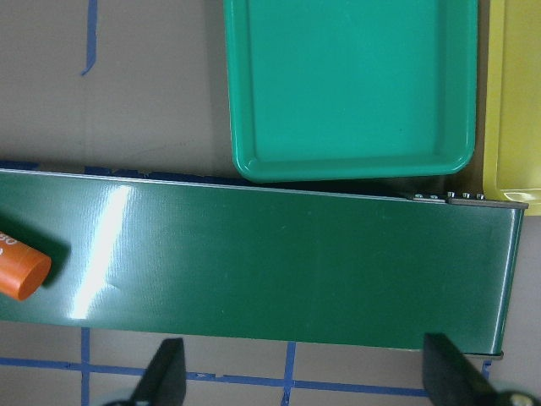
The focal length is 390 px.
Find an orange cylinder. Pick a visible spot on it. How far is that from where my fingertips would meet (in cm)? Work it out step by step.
Where the fingertips would meet: pixel (301, 344), depth ≈ 16.0 cm
Orange cylinder: pixel (25, 266), depth ≈ 35.8 cm
Ahead = object depth - fingertip depth = 35.8 - 16.0 = 19.8 cm
Right of the fingertips ≈ -23.7 cm
Down from the fingertips ≈ 0.1 cm
Straight-line distance = sqrt(ahead^2 + right^2 + down^2) = sqrt(19.8^2 + (-23.7)^2 + 0.1^2) = 30.9 cm
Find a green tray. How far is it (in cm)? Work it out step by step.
Position in the image: (348, 89)
Opposite edges: (229, 90), (475, 90)
Apparent size = 475 - 229 = 246 px
Physical size ≈ 25.0 cm
Depth = focal length * physical size / apparent size = 390 * 25.0 / 246 = 39.6 cm
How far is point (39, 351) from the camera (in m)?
0.473
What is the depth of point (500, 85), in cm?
39.7
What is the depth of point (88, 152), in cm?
43.7
